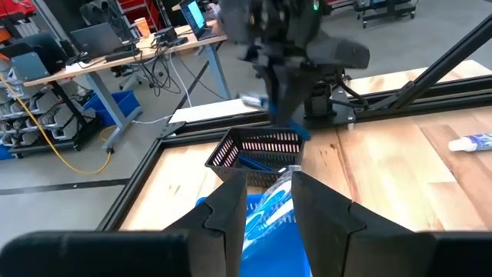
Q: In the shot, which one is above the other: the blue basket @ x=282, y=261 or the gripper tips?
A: In the shot, the gripper tips are above the blue basket @ x=282, y=261.
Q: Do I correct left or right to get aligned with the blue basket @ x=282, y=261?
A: Pretty sure it's right.
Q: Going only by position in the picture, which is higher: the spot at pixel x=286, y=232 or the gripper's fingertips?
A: In the picture, the gripper's fingertips appear higher than the spot at pixel x=286, y=232.
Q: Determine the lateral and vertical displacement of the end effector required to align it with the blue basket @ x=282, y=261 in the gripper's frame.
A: Move 0.032 meters to the right and 0.194 meters down.
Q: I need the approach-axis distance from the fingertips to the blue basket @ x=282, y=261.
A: About 0.144 meters, forward only.
